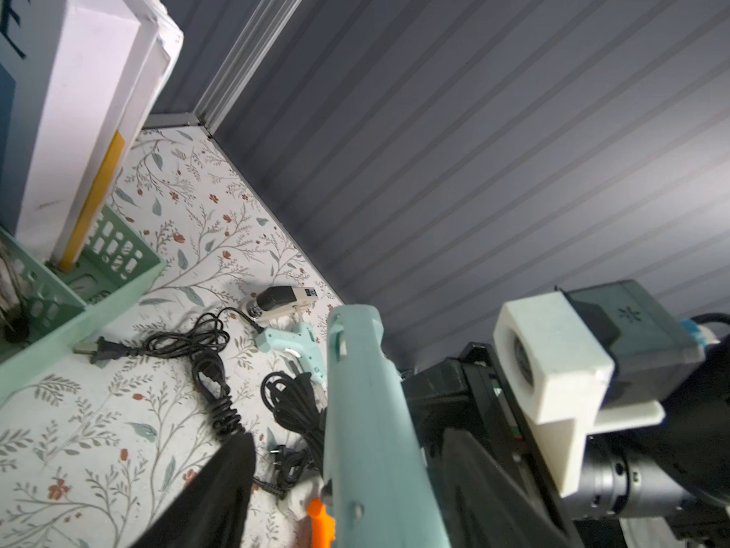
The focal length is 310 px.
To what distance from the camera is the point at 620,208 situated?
543mm

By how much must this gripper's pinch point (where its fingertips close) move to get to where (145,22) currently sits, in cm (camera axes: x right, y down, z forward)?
(-11.6, -18.1, 6.8)

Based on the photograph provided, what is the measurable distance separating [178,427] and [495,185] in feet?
1.92

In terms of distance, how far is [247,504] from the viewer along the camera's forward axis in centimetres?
9.1

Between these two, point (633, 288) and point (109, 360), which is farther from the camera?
point (109, 360)

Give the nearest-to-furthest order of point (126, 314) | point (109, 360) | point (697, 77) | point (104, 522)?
1. point (104, 522)
2. point (109, 360)
3. point (126, 314)
4. point (697, 77)

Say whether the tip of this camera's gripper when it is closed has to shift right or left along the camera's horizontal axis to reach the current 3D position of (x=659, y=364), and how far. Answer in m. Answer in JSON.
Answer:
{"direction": "right", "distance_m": 0.101}

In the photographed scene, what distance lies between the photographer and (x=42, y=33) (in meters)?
0.14

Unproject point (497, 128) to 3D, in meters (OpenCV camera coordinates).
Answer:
(0.220, -0.229, 0.534)

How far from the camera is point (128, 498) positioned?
25.9cm

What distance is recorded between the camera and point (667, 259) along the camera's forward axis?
1.838 ft

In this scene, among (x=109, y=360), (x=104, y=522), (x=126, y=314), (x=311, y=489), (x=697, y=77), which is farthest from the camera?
(x=697, y=77)

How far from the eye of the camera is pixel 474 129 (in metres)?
0.54

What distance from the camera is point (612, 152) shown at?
51.4cm

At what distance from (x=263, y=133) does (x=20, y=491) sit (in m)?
0.61

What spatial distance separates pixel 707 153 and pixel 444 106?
38.7 centimetres

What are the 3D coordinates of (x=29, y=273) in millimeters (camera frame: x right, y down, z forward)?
(-264, 0, 223)

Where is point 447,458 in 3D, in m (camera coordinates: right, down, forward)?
(0.025, 0.053, 0.097)

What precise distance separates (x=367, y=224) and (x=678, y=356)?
581 mm

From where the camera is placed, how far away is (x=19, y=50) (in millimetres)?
143

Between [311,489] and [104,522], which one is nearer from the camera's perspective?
[104,522]

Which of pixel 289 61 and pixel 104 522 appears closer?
pixel 104 522

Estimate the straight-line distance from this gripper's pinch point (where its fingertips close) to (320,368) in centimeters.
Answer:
41.7

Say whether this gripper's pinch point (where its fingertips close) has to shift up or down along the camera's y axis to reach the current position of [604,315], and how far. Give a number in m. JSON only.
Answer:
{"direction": "up", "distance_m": 0.036}

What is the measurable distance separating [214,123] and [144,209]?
30.8 cm

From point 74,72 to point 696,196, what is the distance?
76.0cm

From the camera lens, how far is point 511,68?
0.50 metres
